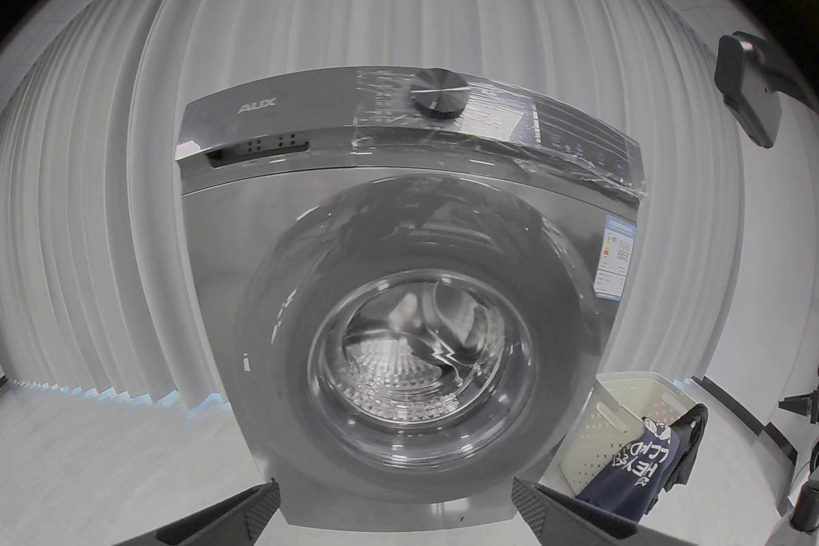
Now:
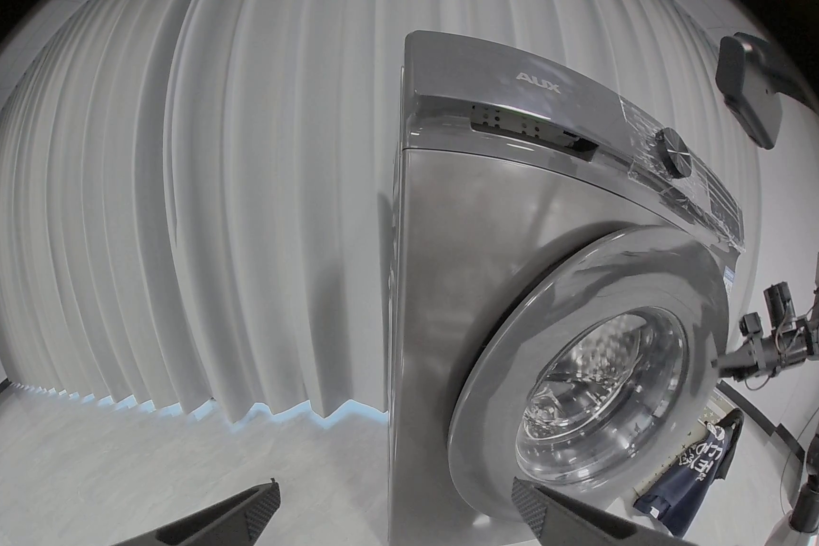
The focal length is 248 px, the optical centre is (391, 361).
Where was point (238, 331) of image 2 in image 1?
[192, 328]
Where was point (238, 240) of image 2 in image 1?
[185, 250]
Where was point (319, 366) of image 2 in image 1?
hidden
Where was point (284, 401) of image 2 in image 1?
hidden
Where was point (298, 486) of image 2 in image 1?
[230, 463]
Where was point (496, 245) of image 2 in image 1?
[240, 246]
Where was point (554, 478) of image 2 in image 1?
[403, 460]
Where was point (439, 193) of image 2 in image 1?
[199, 220]
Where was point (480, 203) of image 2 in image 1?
[223, 219]
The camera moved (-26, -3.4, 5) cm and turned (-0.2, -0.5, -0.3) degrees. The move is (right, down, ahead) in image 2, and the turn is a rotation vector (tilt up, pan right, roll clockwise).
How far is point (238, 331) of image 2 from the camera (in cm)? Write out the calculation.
In image 1: (192, 328)
Lens distortion: too large to triangulate
Depth by eye ≈ 79.8 cm
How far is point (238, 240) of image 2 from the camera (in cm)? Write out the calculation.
In image 1: (185, 250)
Lens distortion: too large to triangulate
Depth by eye ≈ 62.3 cm
